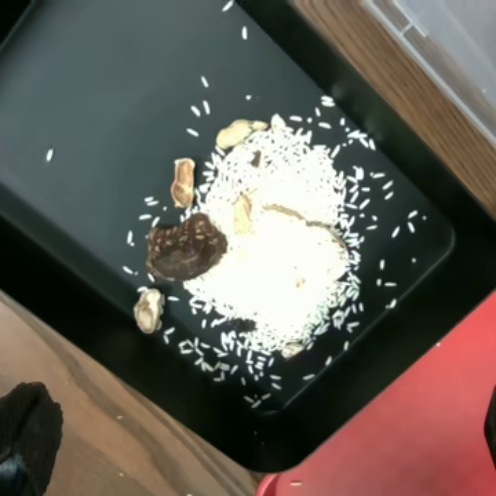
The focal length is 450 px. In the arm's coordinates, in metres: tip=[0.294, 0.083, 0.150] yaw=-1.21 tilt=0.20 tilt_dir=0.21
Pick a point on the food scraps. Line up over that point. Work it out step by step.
Food scraps: pixel (273, 262)
Where the gripper would land: (263, 240)
Offset right in the image ≈ 0.006 m
Offset up in the image ≈ -0.013 m
Image right, in the arm's axes = (cos(yaw), sin(yaw)) = (cos(-1.21), sin(-1.21)) = (0.353, -0.936)
Image up, in the arm's axes = (-sin(yaw), cos(yaw)) = (0.936, 0.353)
Move = offset right · image right + offset up · image up = 0.006 · (0.353, -0.936) + (-0.013) · (0.936, 0.353) = (-0.010, -0.010) m
Target = tip + move = (0.294, 0.083) + (-0.010, -0.010) = (0.284, 0.073) m
Length of the move = √((-0.010)² + (-0.010)²) = 0.014 m
Lined up before the move (within 0.02 m)? 0.014 < 0.02, so yes
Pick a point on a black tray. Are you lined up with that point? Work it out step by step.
Black tray: pixel (39, 124)
Where the gripper would land: (263, 240)
Offset right in the image ≈ -0.117 m
Offset up in the image ≈ 0.059 m
Image right, in the arm's axes = (cos(yaw), sin(yaw)) = (cos(-1.21), sin(-1.21)) = (0.353, -0.936)
Image up, in the arm's axes = (-sin(yaw), cos(yaw)) = (0.936, 0.353)
Move = offset right · image right + offset up · image up = -0.117 · (0.353, -0.936) + 0.059 · (0.936, 0.353) = (0.014, 0.130) m
Target = tip + move = (0.294, 0.083) + (0.014, 0.130) = (0.308, 0.213) m
Length of the move = √(0.014² + 0.130²) = 0.131 m
Lined up (within 0.02 m)? 0.131 ≥ 0.02, so no
